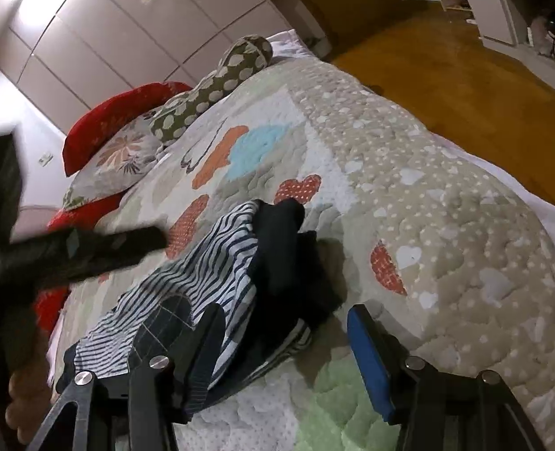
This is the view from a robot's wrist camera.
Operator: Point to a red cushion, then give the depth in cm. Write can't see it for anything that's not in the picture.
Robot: (112, 114), 79.3 centimetres
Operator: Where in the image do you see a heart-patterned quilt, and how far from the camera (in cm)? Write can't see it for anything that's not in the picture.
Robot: (444, 243), 11.5 centimetres
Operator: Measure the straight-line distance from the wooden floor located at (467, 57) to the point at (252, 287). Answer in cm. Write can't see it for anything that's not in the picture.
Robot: Around 160.5 centimetres, point to point.
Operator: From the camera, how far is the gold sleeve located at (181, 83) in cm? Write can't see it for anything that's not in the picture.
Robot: can't see it
